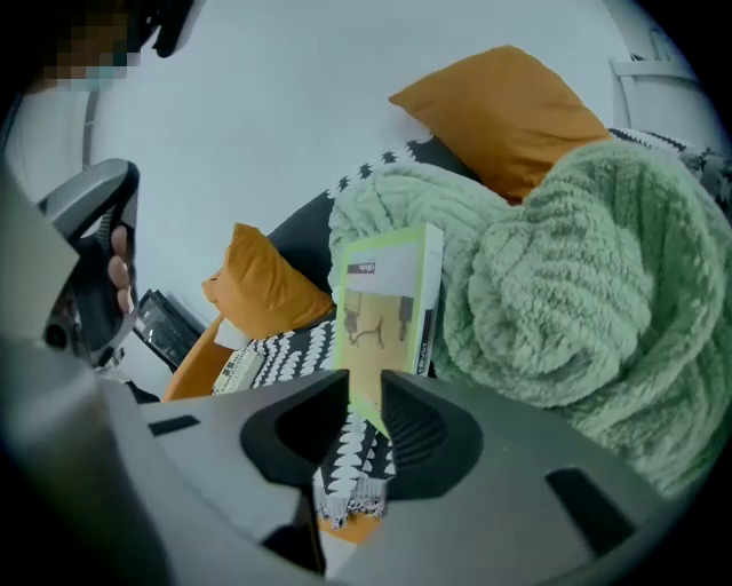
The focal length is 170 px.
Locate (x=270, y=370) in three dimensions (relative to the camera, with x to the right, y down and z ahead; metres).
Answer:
(-0.254, 0.224, 0.405)

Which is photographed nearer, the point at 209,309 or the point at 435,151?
the point at 435,151

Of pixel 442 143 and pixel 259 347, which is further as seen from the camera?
pixel 259 347

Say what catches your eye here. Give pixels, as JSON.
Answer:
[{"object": "book", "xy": [383, 326]}]

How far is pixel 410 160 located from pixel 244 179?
21.44 inches

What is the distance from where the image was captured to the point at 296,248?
52.0cm

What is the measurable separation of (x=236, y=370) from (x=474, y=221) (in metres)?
0.676

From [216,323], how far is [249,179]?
645 mm

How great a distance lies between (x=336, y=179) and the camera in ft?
1.479

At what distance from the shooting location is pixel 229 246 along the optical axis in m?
0.320

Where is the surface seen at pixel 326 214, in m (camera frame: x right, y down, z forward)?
(-0.105, -0.198, 0.447)

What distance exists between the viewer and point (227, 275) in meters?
0.329

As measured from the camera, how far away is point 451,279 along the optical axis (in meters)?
0.148

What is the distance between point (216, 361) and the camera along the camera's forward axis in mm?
585

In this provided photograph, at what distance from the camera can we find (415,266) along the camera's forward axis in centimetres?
15.6

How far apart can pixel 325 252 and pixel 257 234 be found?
184 mm

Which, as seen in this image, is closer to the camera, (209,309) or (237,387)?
(237,387)

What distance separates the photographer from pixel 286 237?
530mm
